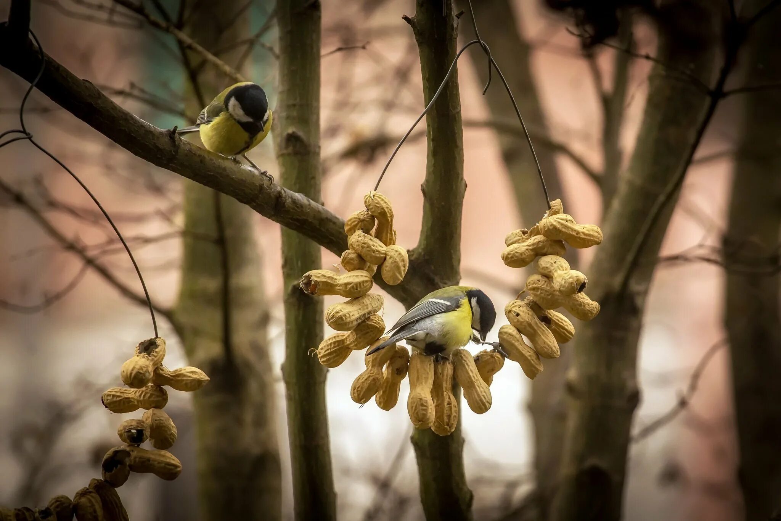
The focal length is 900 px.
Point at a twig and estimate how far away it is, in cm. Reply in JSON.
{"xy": [683, 397], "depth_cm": 120.2}
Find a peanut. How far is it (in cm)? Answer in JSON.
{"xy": [444, 399], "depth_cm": 69.1}
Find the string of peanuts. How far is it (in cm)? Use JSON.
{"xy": [372, 327], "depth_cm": 68.0}
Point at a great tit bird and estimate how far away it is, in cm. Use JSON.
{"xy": [444, 320], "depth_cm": 67.8}
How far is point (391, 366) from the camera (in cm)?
71.0
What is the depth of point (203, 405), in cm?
111.5
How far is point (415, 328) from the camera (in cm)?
67.9
